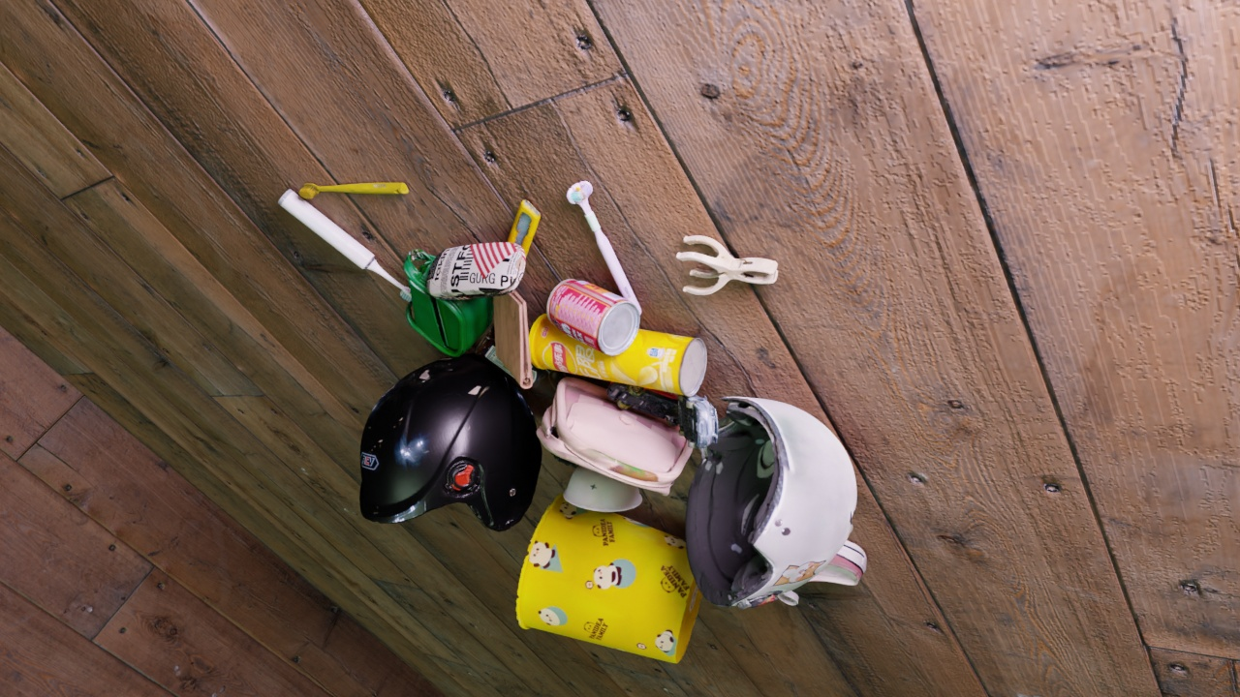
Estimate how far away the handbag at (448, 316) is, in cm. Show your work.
Edges: (404, 260), (489, 327)
Real span across the line of sight ~ 14.3 cm
Span in pixels = sqrt((489 - 404)**2 + (327 - 260)**2) = 108 px
Focal length ~ 890 px
Depth = focal length * real span / span in pixels = 890 * 14.3 / 108 = 117.8 cm
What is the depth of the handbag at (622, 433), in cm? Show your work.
Edges: (548, 408), (683, 469)
Real span across the line of sight ~ 18.1 cm
Span in pixels = sqrt((683 - 548)**2 + (469 - 408)**2) = 148 px
Depth = focal length * real span / span in pixels = 890 * 18.1 / 148 = 108.8 cm
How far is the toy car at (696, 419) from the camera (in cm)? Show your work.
Edges: (698, 395), (698, 449)
Real span across the line of sight ~ 6.2 cm
Span in pixels = 449 - 395 = 54 px
Depth = focal length * real span / span in pixels = 890 * 6.2 / 54 = 102.2 cm
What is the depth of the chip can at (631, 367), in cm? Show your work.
Edges: (528, 339), (707, 368)
Real span across the line of sight ~ 21.7 cm
Span in pixels = sqrt((707 - 528)**2 + (368 - 339)**2) = 181 px
Depth = focal length * real span / span in pixels = 890 * 21.7 / 181 = 106.7 cm
